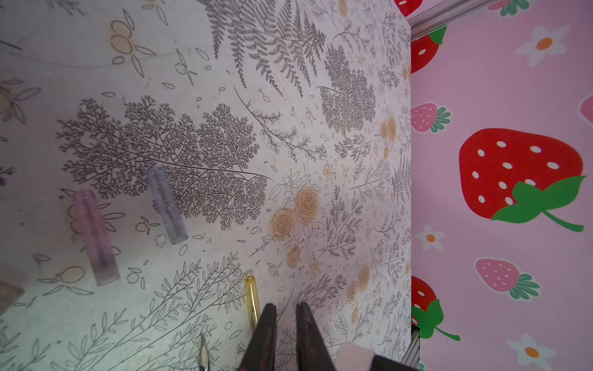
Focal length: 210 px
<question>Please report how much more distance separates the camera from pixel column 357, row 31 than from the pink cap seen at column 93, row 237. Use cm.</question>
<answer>18.2 centimeters.</answer>
